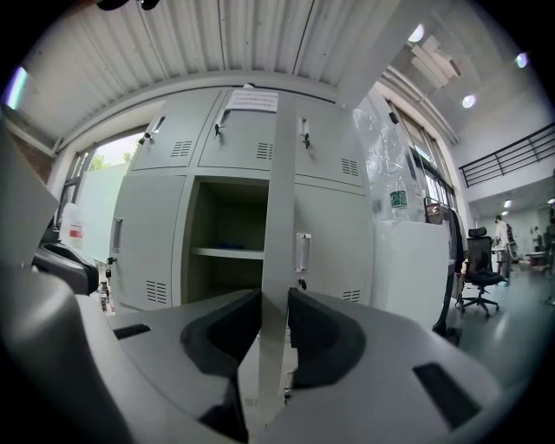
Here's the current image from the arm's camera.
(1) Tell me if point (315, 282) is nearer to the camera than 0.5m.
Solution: yes
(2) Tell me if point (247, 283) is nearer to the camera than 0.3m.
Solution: no
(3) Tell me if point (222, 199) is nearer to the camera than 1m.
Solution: yes
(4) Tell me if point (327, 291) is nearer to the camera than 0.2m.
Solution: no
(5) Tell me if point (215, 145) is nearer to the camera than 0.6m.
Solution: yes
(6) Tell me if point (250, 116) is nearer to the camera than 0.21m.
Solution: no
